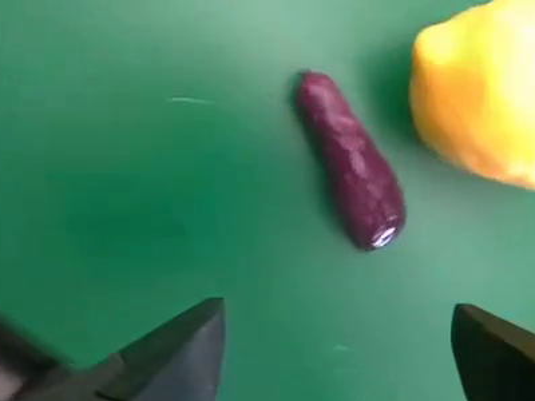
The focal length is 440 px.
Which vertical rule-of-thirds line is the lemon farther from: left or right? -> left
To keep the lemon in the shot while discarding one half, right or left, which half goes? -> left
